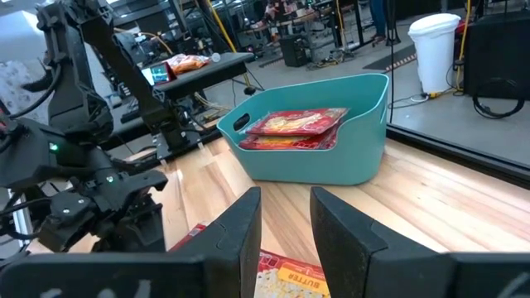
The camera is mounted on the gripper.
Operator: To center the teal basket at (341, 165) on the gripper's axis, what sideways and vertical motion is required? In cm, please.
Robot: 10.2 centimeters right, 10.0 centimeters down
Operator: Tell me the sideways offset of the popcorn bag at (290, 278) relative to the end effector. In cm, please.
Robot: 2.0 centimeters right
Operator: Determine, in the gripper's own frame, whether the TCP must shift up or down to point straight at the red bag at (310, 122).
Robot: down
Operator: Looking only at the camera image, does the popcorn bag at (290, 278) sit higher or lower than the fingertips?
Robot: lower
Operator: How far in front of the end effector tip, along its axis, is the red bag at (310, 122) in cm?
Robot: 34.3 centimeters
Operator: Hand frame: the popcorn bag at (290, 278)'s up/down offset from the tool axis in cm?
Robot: 17.6 centimeters down
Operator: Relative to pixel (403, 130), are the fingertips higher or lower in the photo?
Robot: lower
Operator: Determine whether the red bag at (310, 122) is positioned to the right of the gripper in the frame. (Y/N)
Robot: Y
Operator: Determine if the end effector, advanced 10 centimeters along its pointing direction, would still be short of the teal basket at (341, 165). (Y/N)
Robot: Y
